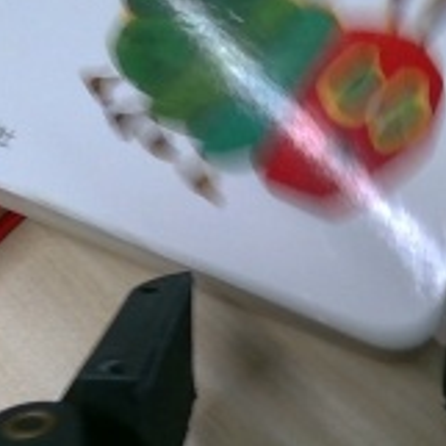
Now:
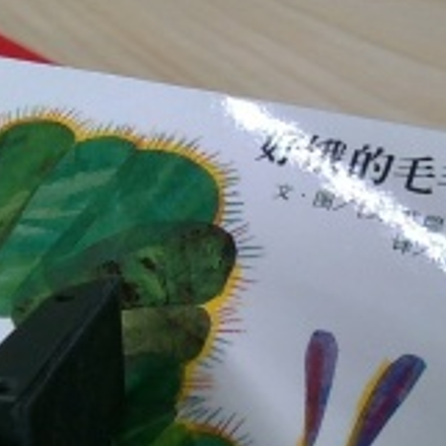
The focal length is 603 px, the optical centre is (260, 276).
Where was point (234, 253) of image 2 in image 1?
out of view
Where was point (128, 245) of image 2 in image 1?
out of view
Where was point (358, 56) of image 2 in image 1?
out of view
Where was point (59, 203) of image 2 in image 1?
out of view
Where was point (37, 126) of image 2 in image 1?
out of view
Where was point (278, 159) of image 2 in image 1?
out of view
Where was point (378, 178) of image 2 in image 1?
out of view
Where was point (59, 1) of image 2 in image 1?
out of view
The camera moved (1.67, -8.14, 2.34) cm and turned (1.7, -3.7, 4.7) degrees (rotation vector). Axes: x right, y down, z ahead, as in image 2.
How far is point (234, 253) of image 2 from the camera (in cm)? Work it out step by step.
Same point in image 1: out of view, so can't triangulate
Depth ≈ 10.0 cm
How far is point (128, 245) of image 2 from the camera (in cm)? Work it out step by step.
Same point in image 1: out of view, so can't triangulate
Depth ≈ 10.3 cm
